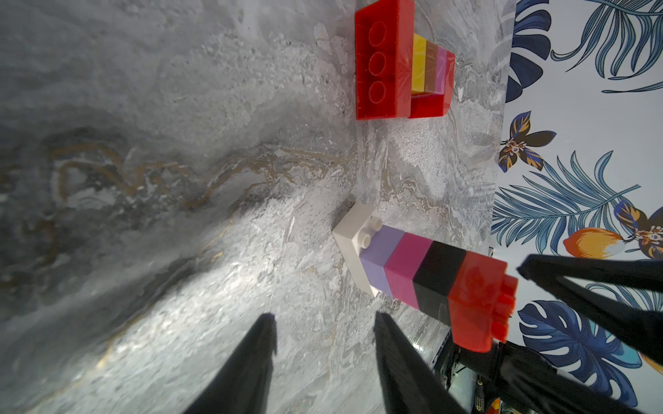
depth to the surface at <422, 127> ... 23.8 centimeters
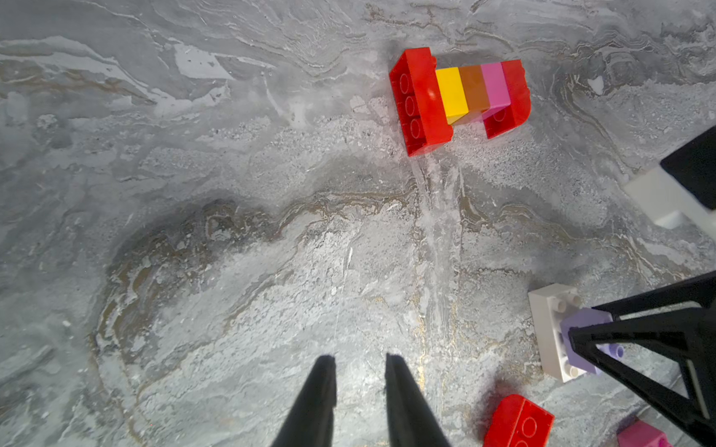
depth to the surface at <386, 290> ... 20.9 centimeters
